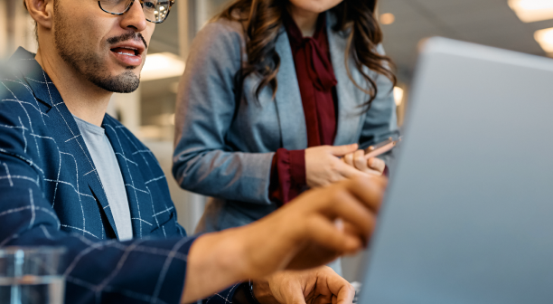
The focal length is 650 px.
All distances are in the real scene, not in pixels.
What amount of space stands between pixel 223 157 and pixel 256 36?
1.03 ft

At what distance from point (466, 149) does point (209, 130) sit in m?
1.10

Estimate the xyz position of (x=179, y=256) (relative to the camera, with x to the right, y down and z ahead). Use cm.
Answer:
(-8, 9, 57)

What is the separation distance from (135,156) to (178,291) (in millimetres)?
723

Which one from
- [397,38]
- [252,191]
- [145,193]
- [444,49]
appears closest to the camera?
[444,49]

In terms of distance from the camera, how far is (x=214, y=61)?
4.86 feet

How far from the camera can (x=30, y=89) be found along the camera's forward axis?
964 mm

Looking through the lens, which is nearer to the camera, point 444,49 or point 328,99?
point 444,49

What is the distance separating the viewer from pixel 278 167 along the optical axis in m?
1.39

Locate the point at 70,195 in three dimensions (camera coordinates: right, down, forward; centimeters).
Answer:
(-29, 6, 91)

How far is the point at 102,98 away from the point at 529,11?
5386 mm

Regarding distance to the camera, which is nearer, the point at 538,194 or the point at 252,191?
the point at 538,194

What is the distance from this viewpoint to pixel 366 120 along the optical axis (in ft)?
5.54

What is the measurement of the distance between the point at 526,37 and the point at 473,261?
21.8 feet

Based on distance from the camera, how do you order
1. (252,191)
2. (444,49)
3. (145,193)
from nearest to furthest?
(444,49) → (145,193) → (252,191)

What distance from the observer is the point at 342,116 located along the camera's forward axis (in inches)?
62.9

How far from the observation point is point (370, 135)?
5.56 ft

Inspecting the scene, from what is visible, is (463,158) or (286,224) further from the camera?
(286,224)

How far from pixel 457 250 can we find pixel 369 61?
1267 mm

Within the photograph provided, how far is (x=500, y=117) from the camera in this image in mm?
426

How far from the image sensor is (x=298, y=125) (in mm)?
1540

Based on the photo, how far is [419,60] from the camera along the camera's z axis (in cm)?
39

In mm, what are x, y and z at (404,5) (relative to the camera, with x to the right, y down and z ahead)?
(1107, -1264, 5584)
